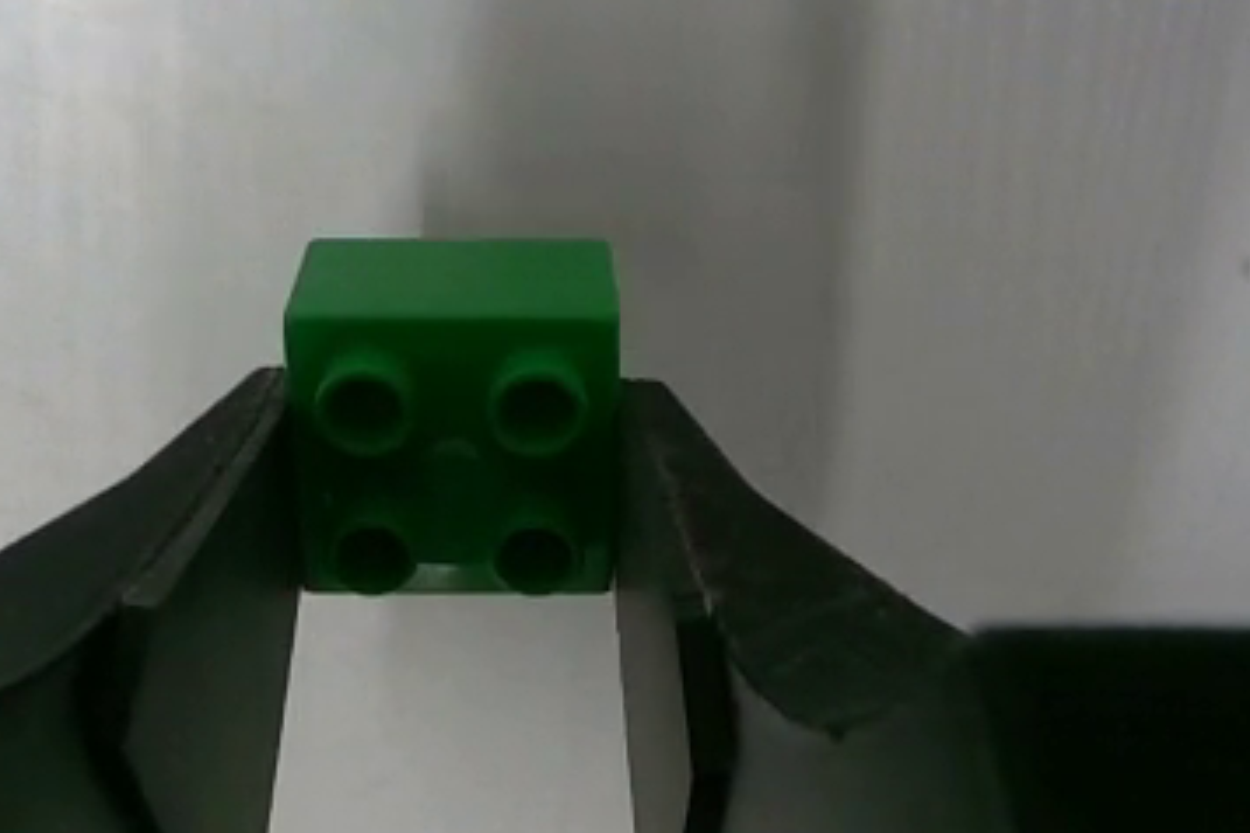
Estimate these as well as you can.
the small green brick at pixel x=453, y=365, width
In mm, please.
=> 30 mm
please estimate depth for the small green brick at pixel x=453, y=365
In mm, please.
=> 126 mm
